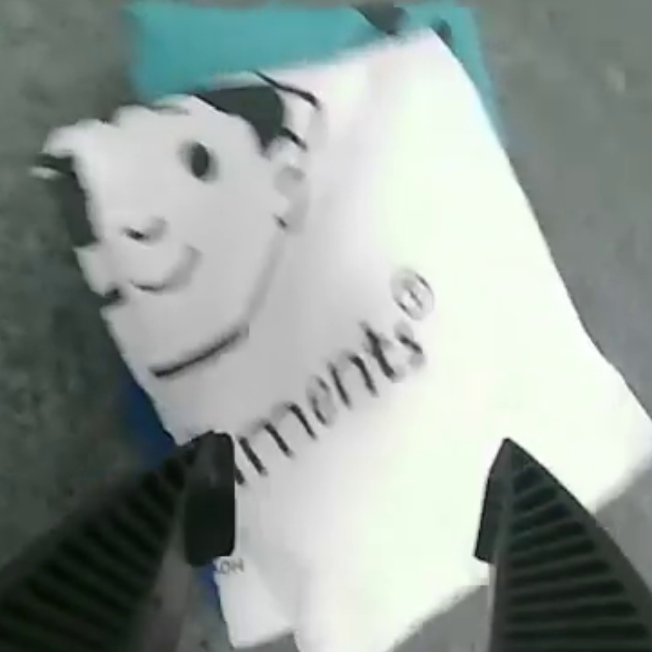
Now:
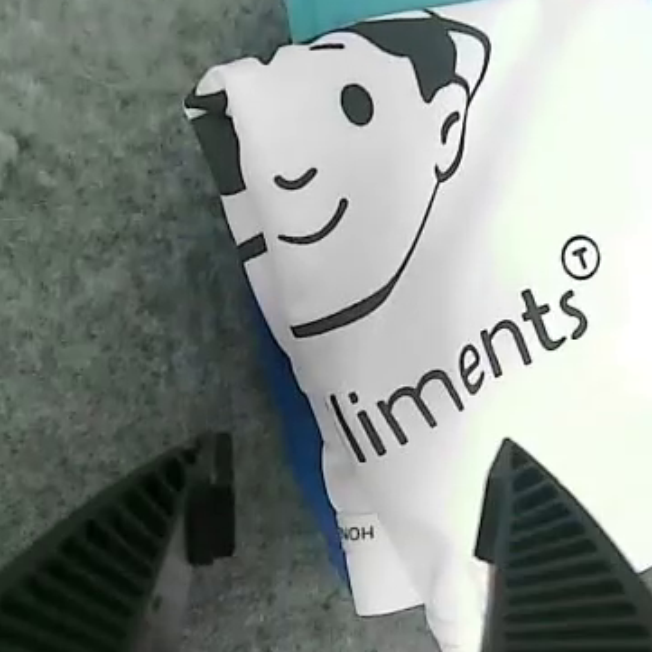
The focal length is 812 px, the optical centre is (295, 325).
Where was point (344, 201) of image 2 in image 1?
[192, 250]
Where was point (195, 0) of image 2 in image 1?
[43, 69]
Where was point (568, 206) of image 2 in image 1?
[401, 249]
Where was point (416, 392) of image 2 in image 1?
[273, 427]
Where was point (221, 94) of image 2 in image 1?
[68, 153]
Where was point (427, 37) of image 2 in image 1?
[260, 98]
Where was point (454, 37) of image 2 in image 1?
[285, 98]
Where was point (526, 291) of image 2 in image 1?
[368, 328]
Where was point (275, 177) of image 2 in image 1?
[125, 230]
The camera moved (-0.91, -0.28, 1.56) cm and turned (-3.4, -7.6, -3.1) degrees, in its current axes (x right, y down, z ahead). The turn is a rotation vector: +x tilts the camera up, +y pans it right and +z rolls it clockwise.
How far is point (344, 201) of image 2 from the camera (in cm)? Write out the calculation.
Same point in image 1: (192, 250)
Lens distortion: small
Corrected for the turn = (192, 250) rotated by (3.4, 7.6, 3.1) degrees = (305, 199)
Shift in x = 305 - 344 = -39 px
Pixels from centre = 305 - 295 = 10 px
Depth = (focal length × move right - pixels from centre × move ahead) / shift = (812 × (-0.91) - 10 × 1.56) / (-39) = (-738.92 - 15.6) / (-39) = -754.52 / (-39) = 19.3 cm
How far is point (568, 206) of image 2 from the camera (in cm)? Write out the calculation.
Same point in image 1: (401, 249)
Lens distortion: small
Corrected for the turn = (401, 249) rotated by (3.4, 7.6, 3.1) degrees = (520, 206)
Shift in x = 520 - 568 = -48 px
Pixels from centre = 520 - 295 = 225 px
Depth = (focal length × move right - pixels from centre × move ahead) / shift = (812 × (-0.91) - 225 × 1.56) / (-48) = (-738.92 - 351) / (-48) = -1089.92 / (-48) = 22.7 cm
